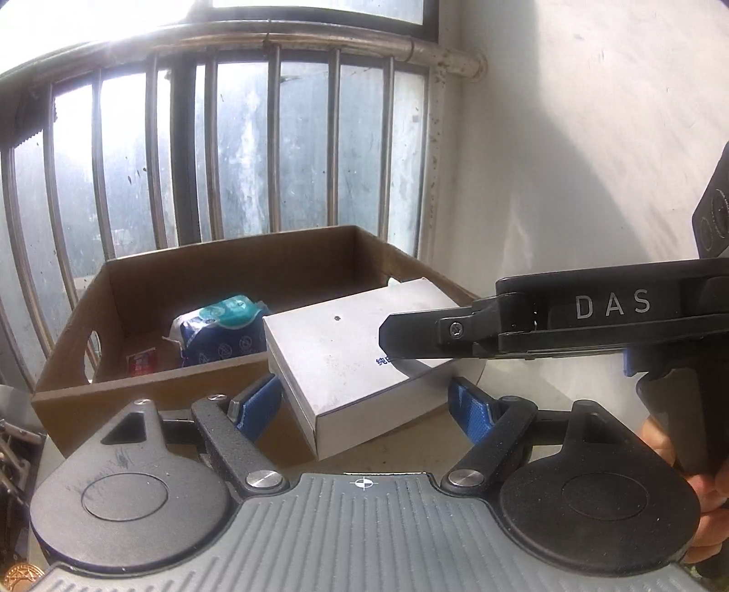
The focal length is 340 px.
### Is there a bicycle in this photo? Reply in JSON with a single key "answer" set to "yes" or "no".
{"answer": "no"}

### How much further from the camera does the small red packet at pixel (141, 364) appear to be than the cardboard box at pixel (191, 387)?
Around 16.7 centimeters.

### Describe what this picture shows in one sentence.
A black gripper holds a white box in front of an open brown cardboard box that has a blue packet and a small red item inside, with a barred window behind.

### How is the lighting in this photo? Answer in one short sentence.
Bright daylight comes through the window, washing out the top left of the photo.

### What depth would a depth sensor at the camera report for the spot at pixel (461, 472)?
Around 6.5 centimeters.

